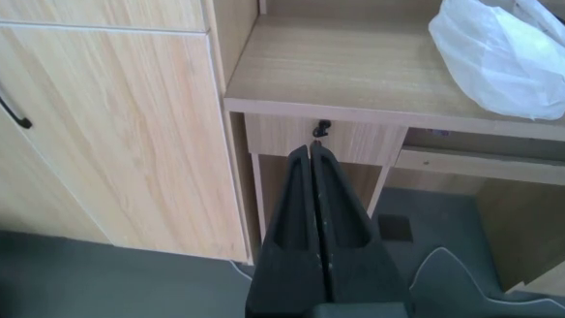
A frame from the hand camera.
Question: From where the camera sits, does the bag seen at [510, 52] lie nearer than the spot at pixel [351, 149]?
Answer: yes

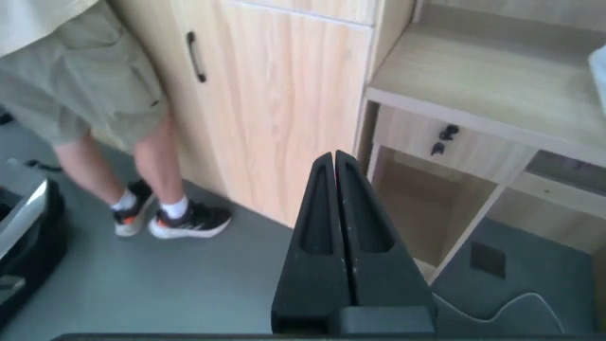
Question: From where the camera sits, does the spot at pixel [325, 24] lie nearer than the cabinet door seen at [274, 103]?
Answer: yes

